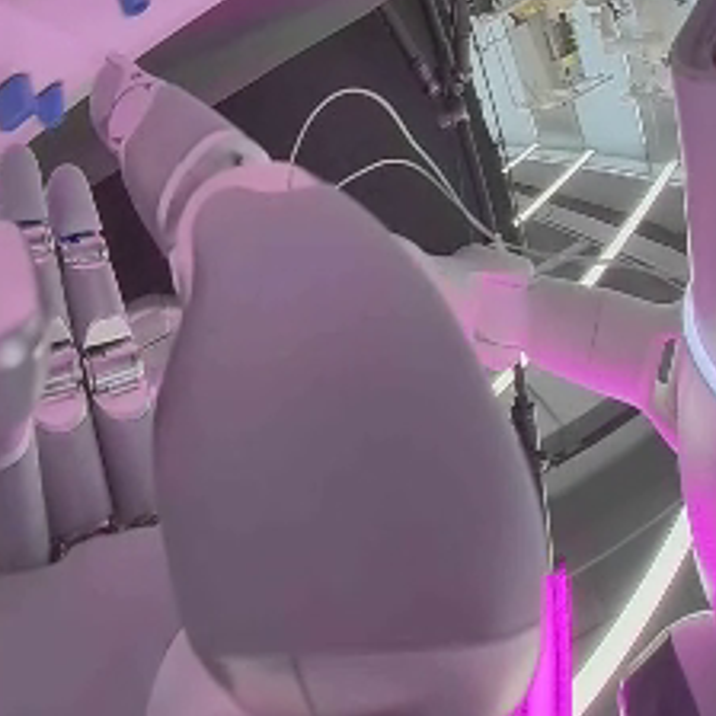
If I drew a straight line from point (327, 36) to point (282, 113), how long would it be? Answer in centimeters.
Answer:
distance from point (327, 36) to point (282, 113) is roughly 13.3 cm
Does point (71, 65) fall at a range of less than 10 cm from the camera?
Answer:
no
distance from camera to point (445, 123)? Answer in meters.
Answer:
Relative to the camera, point (445, 123) sits at a depth of 0.725 m.
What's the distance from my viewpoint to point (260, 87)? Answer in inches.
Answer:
Measured from the camera, point (260, 87) is 25.5 in away.
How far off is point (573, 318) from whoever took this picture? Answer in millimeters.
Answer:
Point (573, 318) appears at a camera distance of 482 mm.
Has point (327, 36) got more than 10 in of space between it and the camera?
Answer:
yes
